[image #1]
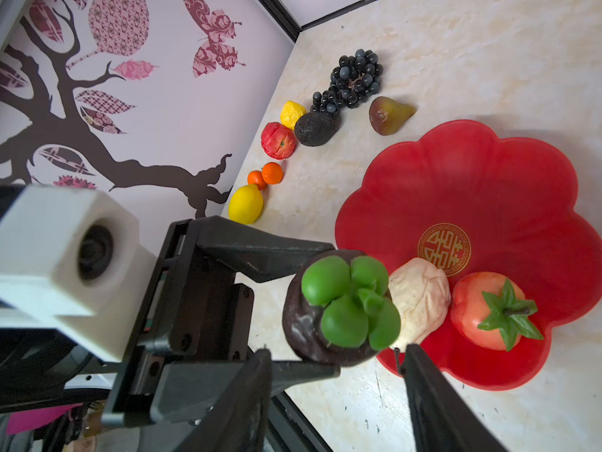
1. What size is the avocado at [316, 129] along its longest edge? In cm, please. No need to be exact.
approximately 8 cm
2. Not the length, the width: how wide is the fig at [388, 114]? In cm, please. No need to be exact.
approximately 5 cm
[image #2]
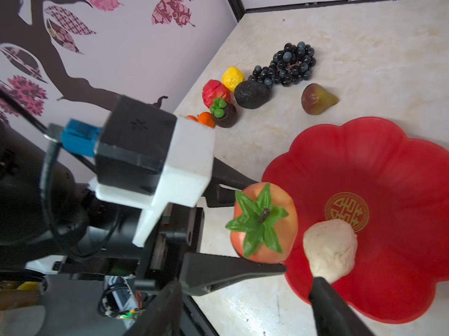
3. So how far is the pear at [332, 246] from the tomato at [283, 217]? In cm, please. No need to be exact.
approximately 14 cm
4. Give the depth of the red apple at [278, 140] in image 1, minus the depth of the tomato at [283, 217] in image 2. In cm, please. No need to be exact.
37 cm
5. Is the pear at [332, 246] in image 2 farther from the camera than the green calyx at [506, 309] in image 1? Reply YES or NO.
YES
